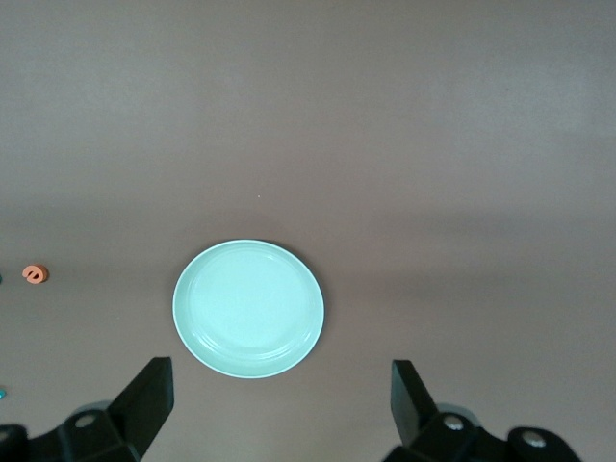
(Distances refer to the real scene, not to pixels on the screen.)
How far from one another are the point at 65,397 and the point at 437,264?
0.570 metres

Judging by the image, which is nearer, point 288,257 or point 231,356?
point 288,257

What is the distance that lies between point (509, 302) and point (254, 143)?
15.92 inches

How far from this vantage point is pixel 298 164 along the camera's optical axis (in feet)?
1.527

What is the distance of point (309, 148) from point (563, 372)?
488 mm

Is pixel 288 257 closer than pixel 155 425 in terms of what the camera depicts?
No

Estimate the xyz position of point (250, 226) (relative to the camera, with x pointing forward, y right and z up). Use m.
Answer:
(0.485, -0.077, 0.008)

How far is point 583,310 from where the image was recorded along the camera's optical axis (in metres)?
0.514

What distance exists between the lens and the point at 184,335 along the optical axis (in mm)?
499

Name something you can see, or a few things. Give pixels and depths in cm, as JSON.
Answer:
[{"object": "green plate", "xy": [249, 308], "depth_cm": 50.8}]

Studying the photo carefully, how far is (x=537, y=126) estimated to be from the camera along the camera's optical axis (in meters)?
0.457

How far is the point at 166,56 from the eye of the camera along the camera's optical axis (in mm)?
434

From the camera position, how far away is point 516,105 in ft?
1.478

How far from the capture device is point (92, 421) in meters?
0.106

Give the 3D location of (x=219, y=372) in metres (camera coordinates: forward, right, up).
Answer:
(0.539, -0.131, -0.204)

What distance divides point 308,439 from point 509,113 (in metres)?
0.537

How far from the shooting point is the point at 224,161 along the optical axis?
46.4 cm

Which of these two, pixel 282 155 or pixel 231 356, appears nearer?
pixel 282 155
